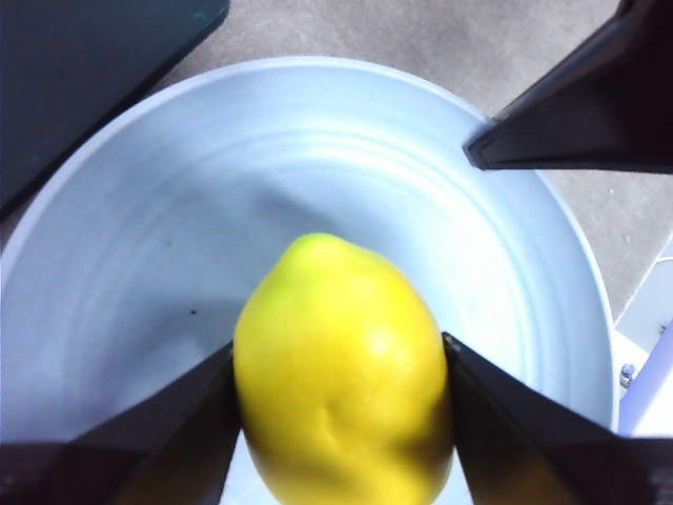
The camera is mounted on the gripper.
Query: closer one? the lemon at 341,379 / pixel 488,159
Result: The lemon at 341,379.
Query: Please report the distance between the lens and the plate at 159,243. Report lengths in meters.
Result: 0.195 meters.
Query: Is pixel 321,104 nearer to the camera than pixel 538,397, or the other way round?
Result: Pixel 538,397.
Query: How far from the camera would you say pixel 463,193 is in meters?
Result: 0.214 meters.
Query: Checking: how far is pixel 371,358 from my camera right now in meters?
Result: 0.099 meters.
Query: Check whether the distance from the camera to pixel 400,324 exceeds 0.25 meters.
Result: No.
